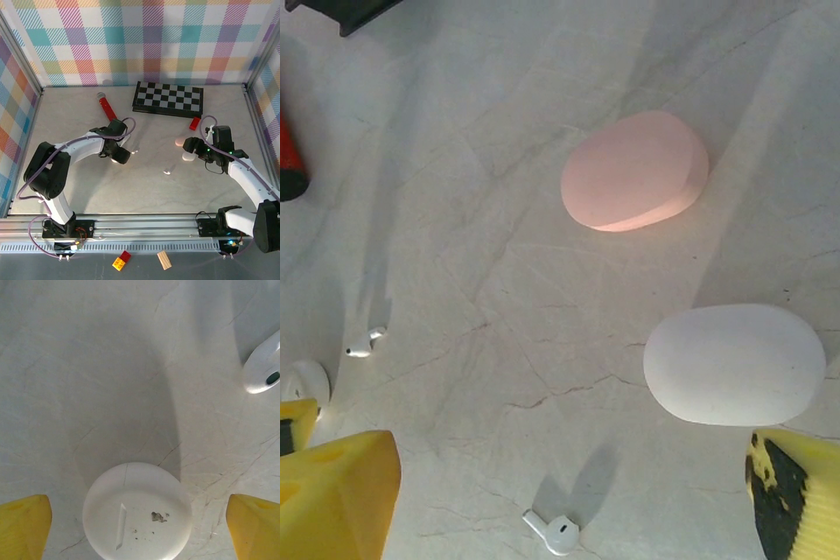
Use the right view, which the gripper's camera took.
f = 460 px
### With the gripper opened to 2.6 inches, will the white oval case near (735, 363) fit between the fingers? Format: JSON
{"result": true}

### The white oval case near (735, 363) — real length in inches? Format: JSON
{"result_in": 2.4}

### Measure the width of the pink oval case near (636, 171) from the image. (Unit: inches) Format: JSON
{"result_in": 2.4}

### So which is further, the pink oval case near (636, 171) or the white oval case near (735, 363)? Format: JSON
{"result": "pink oval case"}

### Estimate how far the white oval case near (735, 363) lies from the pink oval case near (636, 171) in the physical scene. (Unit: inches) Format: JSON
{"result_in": 3.1}

